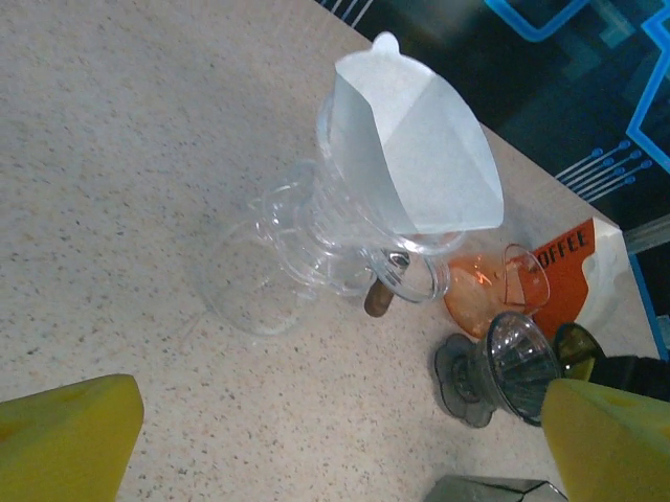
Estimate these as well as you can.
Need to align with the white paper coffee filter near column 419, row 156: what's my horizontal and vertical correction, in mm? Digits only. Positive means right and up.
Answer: (44, 15)
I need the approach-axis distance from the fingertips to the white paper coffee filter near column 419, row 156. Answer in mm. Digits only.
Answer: 165
